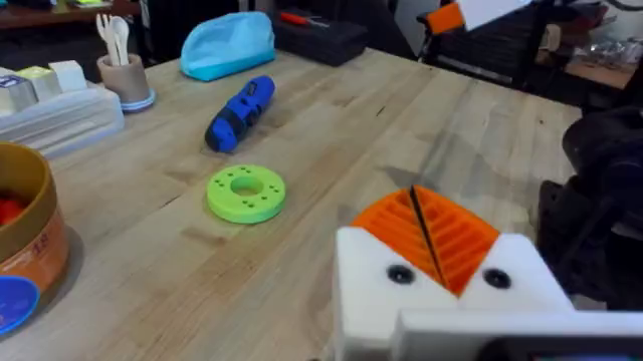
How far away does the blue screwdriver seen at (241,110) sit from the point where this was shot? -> 0.525 meters
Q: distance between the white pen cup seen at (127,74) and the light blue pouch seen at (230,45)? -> 0.228 meters
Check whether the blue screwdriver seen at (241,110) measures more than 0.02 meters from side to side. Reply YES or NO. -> YES
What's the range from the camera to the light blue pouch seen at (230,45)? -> 0.695 meters
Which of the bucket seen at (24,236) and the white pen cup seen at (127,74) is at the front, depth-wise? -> The bucket
